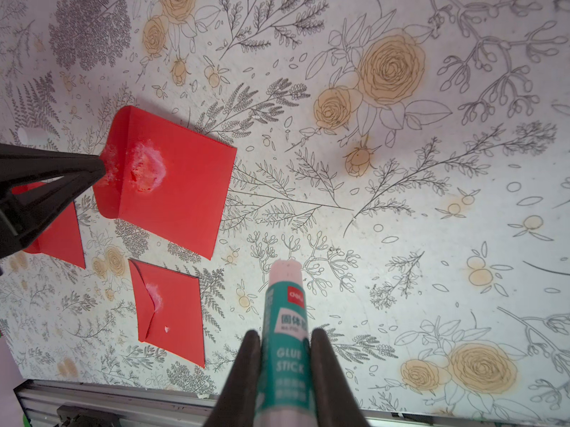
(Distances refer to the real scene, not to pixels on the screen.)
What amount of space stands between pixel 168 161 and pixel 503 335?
0.295m

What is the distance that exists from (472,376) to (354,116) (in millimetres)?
194

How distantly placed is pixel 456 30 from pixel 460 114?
4.3cm

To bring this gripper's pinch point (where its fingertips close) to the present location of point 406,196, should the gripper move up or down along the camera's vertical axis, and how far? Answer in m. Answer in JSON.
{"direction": "up", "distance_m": 0.060}

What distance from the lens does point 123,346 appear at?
1.073 ft

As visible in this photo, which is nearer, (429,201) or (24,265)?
(429,201)

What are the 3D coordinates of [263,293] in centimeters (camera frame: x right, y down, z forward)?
(-2.0, 6.9, 22.4)

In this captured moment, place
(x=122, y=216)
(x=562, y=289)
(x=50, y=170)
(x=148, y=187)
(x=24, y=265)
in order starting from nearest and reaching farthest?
(x=562, y=289) → (x=50, y=170) → (x=148, y=187) → (x=122, y=216) → (x=24, y=265)

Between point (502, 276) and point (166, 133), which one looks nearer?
point (502, 276)

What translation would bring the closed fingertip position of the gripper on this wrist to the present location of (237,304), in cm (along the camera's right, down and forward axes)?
(-4.8, 3.5, 14.3)

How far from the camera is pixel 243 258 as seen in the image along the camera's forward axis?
0.224 m

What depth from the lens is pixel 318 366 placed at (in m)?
0.067

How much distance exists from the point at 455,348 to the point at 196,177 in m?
0.245

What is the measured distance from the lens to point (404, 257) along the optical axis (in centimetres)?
17.3

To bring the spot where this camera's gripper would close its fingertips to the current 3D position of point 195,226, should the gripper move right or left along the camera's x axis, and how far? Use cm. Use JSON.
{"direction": "left", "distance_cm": 8.9}

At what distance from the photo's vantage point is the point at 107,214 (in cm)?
27.0

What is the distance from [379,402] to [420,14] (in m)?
0.271

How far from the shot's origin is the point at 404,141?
0.156m

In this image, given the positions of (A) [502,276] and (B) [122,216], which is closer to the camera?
(A) [502,276]

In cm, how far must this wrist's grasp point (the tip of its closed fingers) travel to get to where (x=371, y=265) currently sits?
10.9

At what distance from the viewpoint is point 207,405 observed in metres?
0.298

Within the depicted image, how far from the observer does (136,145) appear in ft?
0.784

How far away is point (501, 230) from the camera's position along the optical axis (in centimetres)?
14.8

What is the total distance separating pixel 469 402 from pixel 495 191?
5.86 inches

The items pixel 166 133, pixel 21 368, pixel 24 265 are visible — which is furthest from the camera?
pixel 21 368

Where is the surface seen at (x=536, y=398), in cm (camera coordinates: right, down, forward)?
(16.9, 11.7, 16.3)

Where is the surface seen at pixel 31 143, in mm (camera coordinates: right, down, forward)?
(-334, -86, 309)
